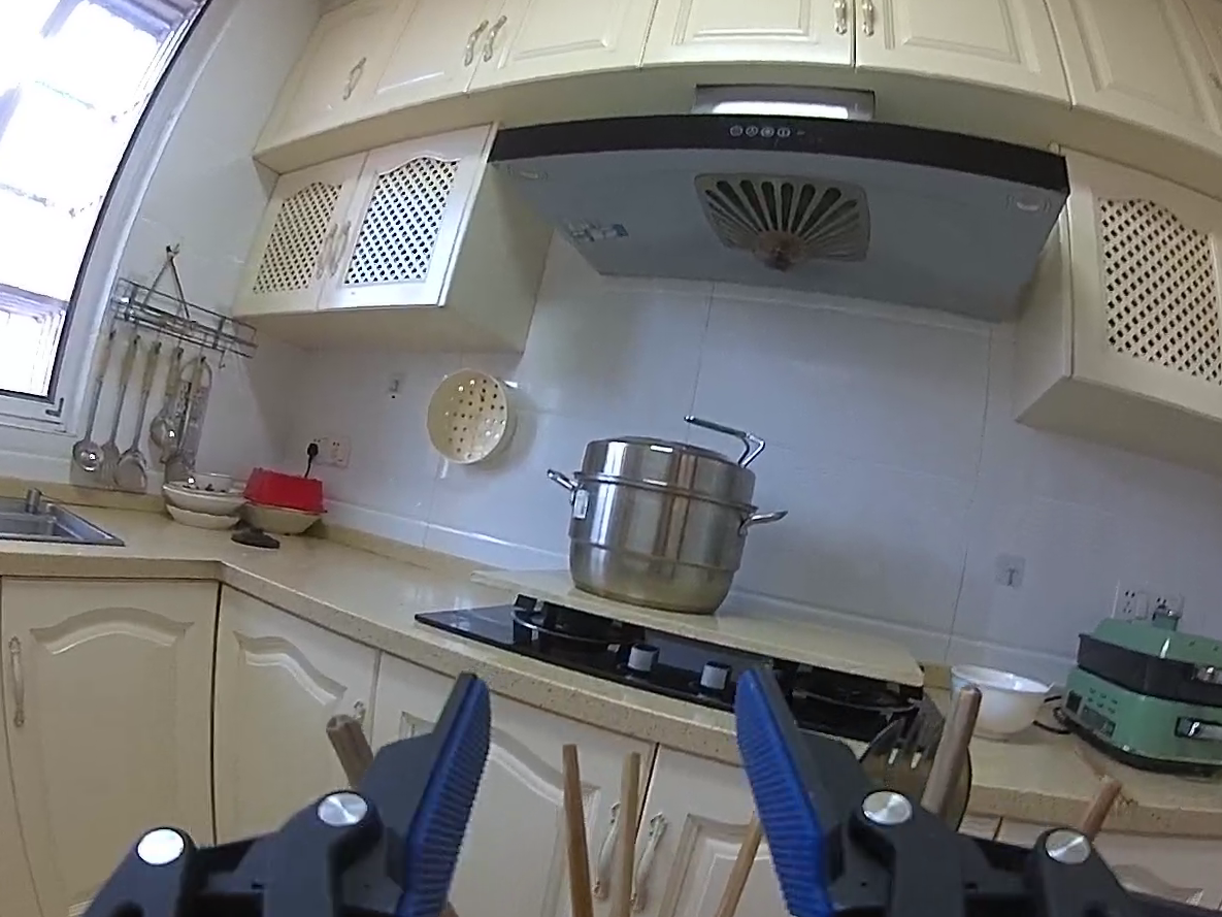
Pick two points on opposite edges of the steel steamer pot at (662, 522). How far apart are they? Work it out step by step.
Real size ≈ 28.6 cm
Edges: (569, 546), (752, 503)
Size in the image = √((752 - 569)² + (546 - 503)²) = 188 px
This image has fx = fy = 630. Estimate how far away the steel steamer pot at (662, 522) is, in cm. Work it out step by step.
Distance = focal length × real size / size in the image = 630 × 28.6 / 188 = 95.8 cm
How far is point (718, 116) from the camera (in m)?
0.76
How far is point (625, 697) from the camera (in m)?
0.71
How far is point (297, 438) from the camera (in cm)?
163.1
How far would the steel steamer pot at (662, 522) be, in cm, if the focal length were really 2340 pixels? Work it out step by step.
Distance = focal length × real size / size in the image = 2340 × 28.6 / 188 = 356.0 cm
